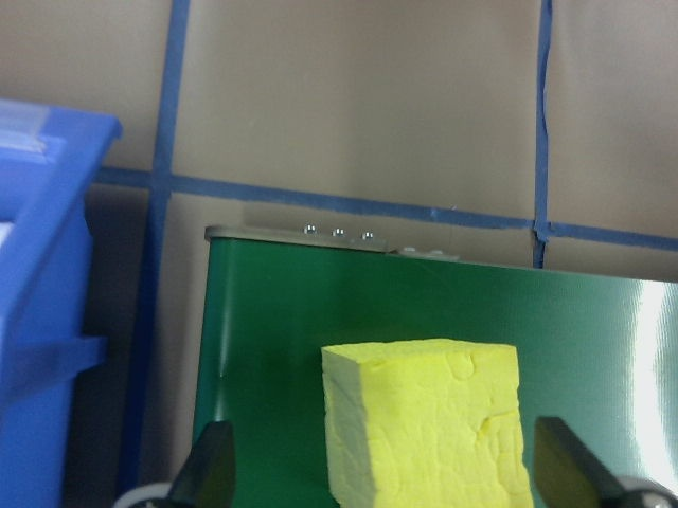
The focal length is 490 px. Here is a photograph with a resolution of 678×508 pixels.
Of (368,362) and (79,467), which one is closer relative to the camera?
(368,362)

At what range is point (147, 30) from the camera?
28.3cm

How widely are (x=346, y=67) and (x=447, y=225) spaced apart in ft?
0.391

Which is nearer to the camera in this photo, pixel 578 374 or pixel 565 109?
pixel 578 374

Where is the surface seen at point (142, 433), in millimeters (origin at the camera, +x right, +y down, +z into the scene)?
(-106, 94, 258)

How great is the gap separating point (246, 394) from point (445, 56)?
0.252m

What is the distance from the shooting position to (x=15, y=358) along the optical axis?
142mm

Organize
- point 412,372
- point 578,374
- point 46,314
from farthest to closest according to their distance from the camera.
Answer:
point 578,374
point 46,314
point 412,372

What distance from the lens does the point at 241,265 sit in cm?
21.0

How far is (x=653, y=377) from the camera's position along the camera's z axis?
25.2 cm

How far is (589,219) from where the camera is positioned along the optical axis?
33.9 cm

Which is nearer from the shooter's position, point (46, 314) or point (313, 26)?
point (46, 314)

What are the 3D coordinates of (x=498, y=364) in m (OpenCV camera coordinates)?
(0.054, 0.038, 0.169)

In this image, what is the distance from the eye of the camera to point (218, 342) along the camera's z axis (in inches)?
8.10

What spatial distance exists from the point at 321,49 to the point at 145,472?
0.264m

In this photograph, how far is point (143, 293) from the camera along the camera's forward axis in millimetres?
266

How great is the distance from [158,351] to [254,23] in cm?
20.2

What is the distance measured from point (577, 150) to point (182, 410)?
0.306 m

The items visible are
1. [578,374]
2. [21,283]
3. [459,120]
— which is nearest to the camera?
[21,283]

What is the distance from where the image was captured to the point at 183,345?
26.7 centimetres

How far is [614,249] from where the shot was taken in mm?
342

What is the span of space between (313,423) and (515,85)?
264 millimetres

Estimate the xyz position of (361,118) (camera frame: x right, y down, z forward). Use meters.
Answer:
(0.012, -0.086, 0.309)
